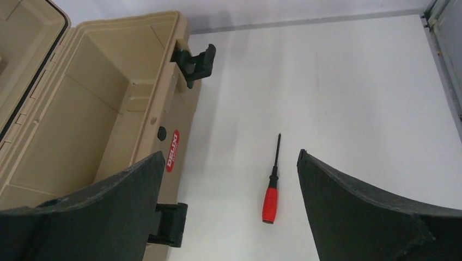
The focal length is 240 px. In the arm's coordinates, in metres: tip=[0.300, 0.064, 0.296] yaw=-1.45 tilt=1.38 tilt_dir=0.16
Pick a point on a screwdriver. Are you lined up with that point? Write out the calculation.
Screwdriver: at (270, 204)
Spot straight below the gripper: (268, 214)
Offset right in the picture ≈ 0.005 m
Offset up in the picture ≈ 0.017 m
Picture right, in the arm's axes = (cos(yaw), sin(yaw)) = (cos(-1.45), sin(-1.45)) = (0.121, -0.993)
Picture up, in the arm's axes = (-sin(yaw), cos(yaw)) = (0.993, 0.121)
Move = offset right × picture right + offset up × picture up = 0.005 × (0.121, -0.993) + 0.017 × (0.993, 0.121) = (0.017, -0.003) m
Goal = tip + move = (0.300, 0.064) + (0.017, -0.003) = (0.317, 0.061) m
Length of the move = √(0.017² + (-0.003)²) = 0.017 m
Lined up (within 0.02 m)? 0.017 < 0.02, so yes
